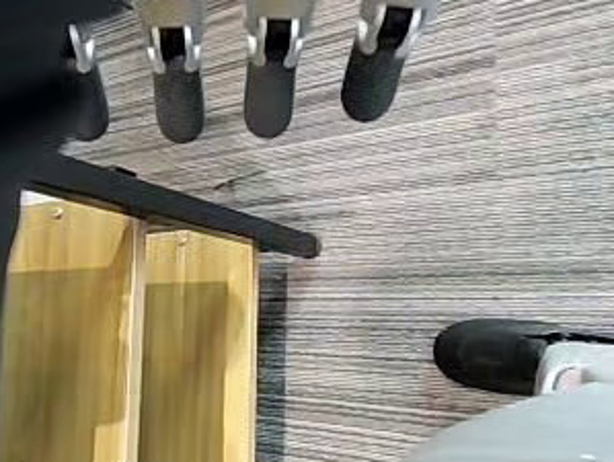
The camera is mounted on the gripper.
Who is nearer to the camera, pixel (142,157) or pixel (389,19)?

Pixel (389,19).

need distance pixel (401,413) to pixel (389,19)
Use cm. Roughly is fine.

Approx. 54 cm.

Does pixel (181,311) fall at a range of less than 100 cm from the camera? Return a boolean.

True

